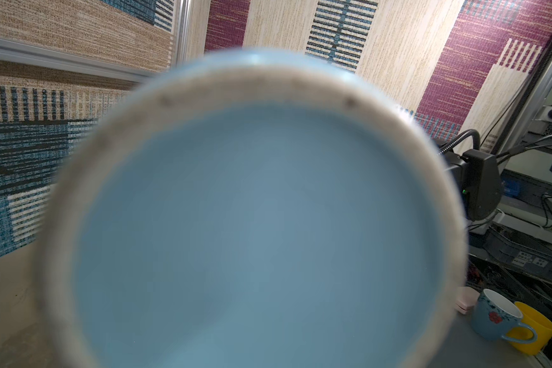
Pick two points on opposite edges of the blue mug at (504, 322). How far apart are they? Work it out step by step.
Physical size ≈ 10.7 cm
Edges: (492, 340), (515, 306)
Size in pixels = √((515 − 492)² + (340 − 306)²) = 41 px
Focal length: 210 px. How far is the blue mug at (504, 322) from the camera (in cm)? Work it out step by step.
Distance from the camera = focal length × physical size / size in pixels = 210 × 10.7 / 41 = 54.8 cm
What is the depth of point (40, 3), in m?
0.39
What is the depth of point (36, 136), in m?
0.45
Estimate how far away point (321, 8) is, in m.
0.61
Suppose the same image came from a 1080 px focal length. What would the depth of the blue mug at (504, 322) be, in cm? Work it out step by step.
Distance from the camera = focal length × physical size / size in pixels = 1080 × 10.7 / 41 = 281.9 cm
